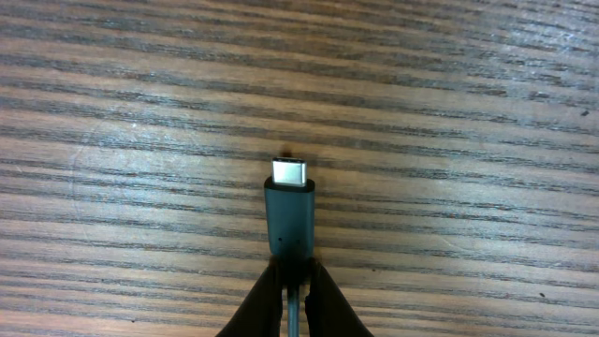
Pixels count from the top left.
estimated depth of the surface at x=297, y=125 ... 7.0 centimetres.
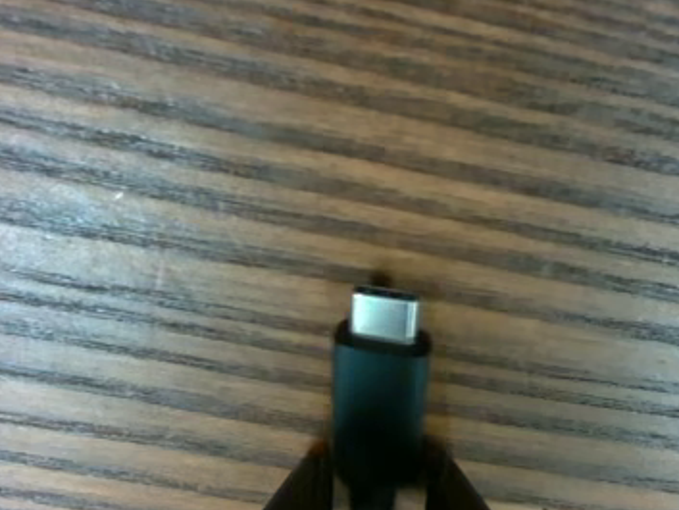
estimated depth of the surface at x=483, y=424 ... 8.9 centimetres.
